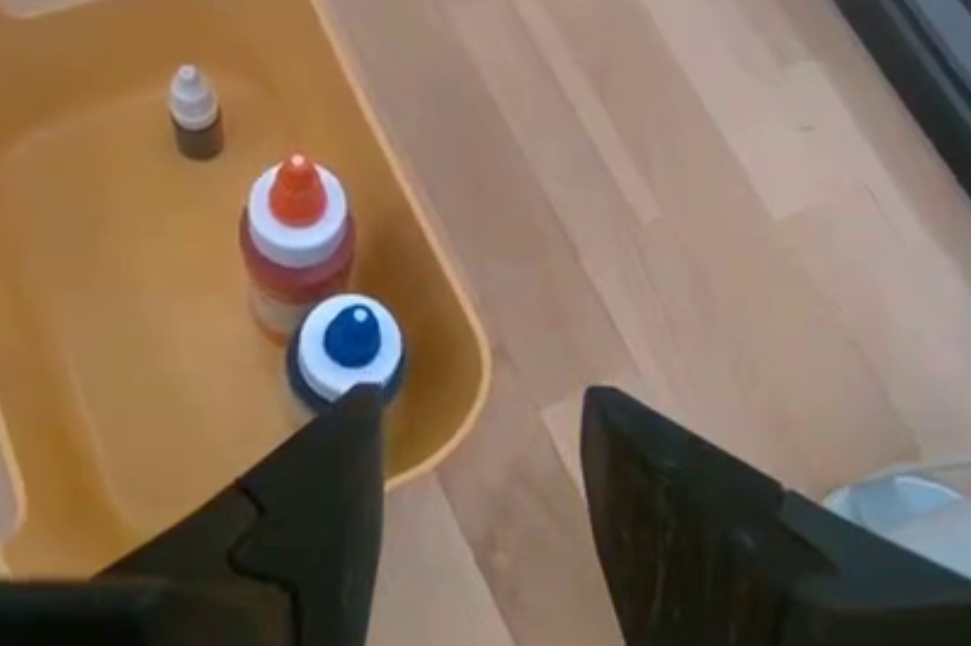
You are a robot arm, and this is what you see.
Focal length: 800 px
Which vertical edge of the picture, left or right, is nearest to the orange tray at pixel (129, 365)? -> left
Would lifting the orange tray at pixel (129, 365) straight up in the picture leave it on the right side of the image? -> no
